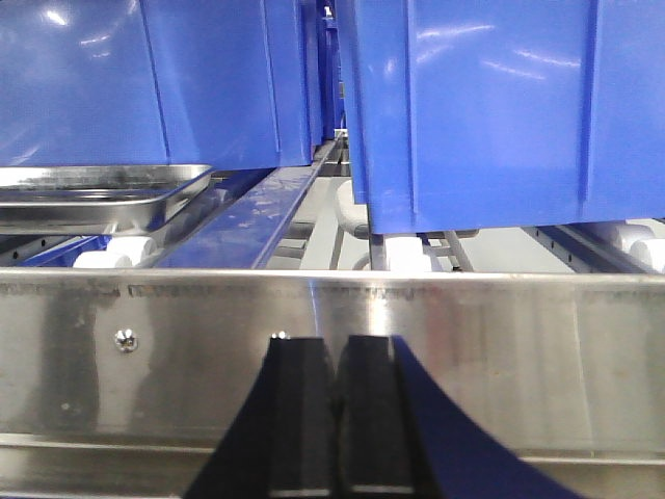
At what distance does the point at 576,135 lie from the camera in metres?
0.306

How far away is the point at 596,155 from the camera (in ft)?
1.023

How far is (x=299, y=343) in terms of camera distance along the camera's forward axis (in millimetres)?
112

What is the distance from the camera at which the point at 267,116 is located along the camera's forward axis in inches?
18.70

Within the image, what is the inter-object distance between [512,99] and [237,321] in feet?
0.672

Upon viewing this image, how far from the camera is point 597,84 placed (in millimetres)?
288

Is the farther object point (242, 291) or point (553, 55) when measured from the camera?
point (553, 55)

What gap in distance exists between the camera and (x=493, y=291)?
19.8 centimetres

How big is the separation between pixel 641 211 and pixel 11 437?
35.9 centimetres

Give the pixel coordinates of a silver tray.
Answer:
(95, 194)

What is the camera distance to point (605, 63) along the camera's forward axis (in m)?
0.286

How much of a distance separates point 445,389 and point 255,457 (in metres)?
0.137

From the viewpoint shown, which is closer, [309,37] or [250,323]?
[250,323]

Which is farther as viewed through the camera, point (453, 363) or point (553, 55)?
point (553, 55)

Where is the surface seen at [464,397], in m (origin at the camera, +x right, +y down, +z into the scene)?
(0.051, 0.064, 0.200)

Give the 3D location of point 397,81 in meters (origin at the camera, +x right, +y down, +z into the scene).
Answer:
(0.038, -0.087, 0.297)

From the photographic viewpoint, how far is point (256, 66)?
459mm

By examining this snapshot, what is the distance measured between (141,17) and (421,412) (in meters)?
0.460
